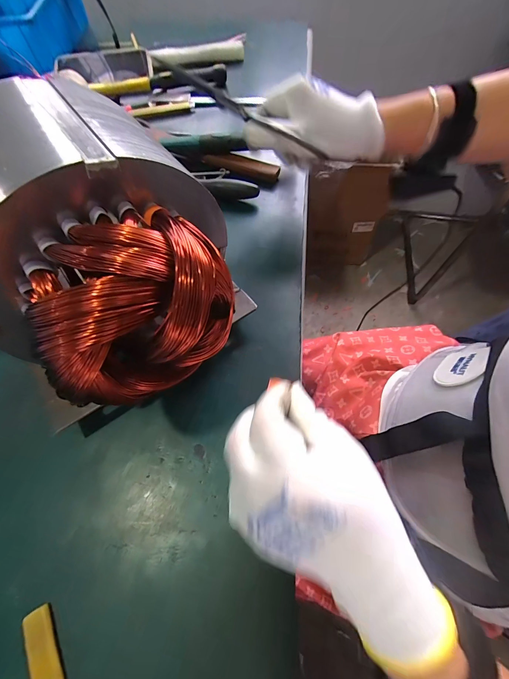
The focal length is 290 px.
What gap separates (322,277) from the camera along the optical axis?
1.269m

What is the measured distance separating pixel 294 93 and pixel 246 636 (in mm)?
449

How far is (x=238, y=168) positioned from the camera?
0.414 metres

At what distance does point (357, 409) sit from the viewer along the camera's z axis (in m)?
0.392

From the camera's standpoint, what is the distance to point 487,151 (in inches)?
12.28

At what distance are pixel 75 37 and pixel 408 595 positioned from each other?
101.2 cm

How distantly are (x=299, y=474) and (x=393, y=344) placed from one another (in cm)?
34.6

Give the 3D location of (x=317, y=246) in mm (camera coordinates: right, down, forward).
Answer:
(284, -421, 1326)

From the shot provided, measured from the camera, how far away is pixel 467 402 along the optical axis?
0.945 feet

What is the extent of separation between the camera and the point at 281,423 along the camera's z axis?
0.177 meters

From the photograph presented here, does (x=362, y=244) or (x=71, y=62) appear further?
(x=362, y=244)

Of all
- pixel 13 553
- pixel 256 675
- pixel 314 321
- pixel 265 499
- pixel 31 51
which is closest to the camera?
pixel 265 499

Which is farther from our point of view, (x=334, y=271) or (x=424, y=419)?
(x=334, y=271)

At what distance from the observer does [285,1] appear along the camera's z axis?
51.2cm

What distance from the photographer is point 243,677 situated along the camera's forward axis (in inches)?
7.63

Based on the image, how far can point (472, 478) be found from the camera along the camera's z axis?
258 millimetres

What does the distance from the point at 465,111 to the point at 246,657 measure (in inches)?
19.72

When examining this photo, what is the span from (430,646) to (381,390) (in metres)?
0.266

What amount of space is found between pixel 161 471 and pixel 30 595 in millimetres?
111

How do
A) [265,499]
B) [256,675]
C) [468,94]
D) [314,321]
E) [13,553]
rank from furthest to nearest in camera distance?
1. [314,321]
2. [468,94]
3. [13,553]
4. [256,675]
5. [265,499]

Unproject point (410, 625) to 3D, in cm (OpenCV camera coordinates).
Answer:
(7.9, 14.4, 14.8)

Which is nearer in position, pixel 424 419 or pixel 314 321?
pixel 424 419

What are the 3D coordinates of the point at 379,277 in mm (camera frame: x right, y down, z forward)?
(563, -279, 1317)
